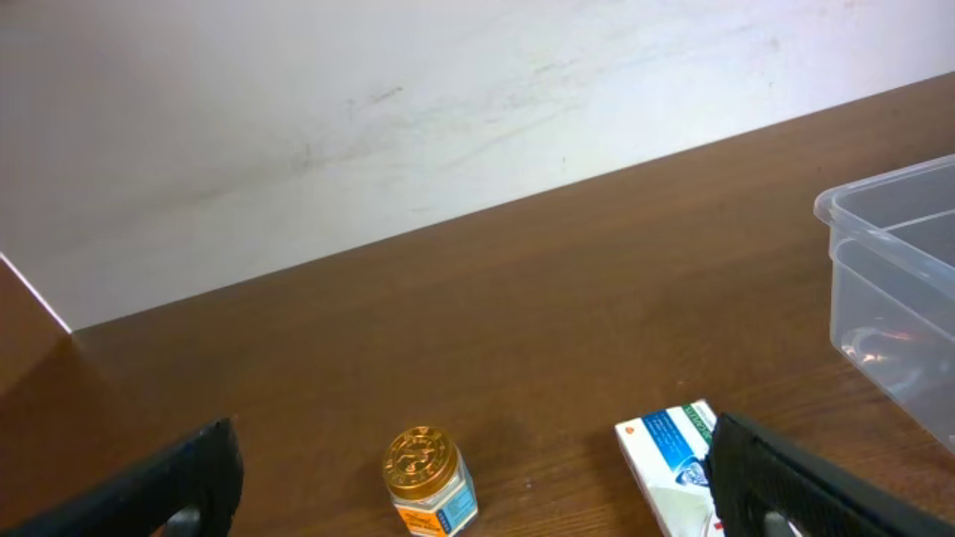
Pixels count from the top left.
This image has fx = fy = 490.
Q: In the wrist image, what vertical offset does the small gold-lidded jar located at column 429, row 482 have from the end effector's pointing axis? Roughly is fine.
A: In the wrist view, the vertical jog that puts the tool tip in line with the small gold-lidded jar located at column 429, row 482 is 5 inches down.
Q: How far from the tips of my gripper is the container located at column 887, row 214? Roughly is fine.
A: The separation between the fingertips and the container located at column 887, row 214 measures 12 inches.
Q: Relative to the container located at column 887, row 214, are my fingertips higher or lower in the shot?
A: The fingertips are lower in the shot.
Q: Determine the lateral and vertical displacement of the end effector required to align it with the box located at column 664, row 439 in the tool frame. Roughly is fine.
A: The in-plane displacement from the gripper axis to the box located at column 664, row 439 amounts to 4 inches right and 4 inches down.
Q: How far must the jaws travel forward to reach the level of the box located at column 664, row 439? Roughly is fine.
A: For the fingertips to be even with the box located at column 664, row 439, the arm must advance 4 inches.
